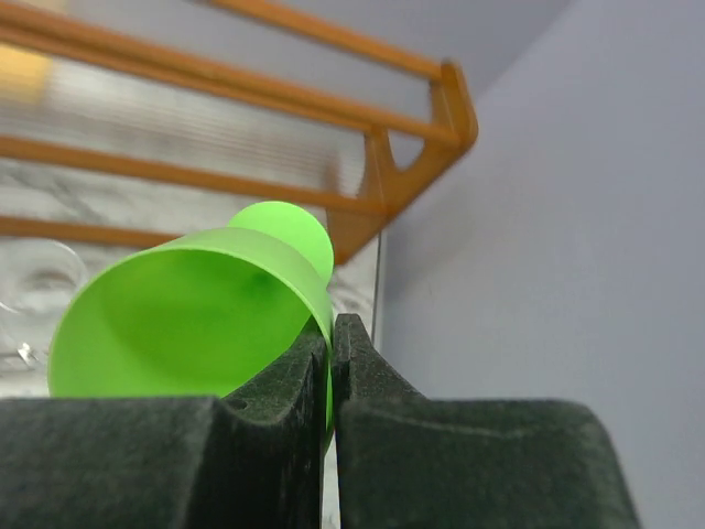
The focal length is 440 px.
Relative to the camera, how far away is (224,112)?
655 mm

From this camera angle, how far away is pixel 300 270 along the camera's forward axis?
0.140 metres

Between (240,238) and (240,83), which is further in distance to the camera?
(240,83)

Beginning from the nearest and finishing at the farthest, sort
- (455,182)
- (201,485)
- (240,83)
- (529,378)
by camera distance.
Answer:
1. (201,485)
2. (240,83)
3. (529,378)
4. (455,182)

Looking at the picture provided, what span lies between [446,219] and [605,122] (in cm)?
25.2

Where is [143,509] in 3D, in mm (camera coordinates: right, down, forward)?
(-15, 17, 30)

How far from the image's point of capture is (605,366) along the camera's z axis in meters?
0.355

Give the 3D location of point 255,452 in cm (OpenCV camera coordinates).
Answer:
(-1.0, 1.8, 4.2)

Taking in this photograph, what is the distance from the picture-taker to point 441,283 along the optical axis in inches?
23.74

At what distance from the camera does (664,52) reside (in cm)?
38.9

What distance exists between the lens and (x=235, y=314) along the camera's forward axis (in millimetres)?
189

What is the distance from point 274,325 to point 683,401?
0.954ft

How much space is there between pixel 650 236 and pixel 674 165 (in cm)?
6.1

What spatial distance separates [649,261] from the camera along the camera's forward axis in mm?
347

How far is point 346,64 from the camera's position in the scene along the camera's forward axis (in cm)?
40.8

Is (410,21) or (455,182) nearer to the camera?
(410,21)

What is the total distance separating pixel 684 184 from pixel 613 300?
106 millimetres
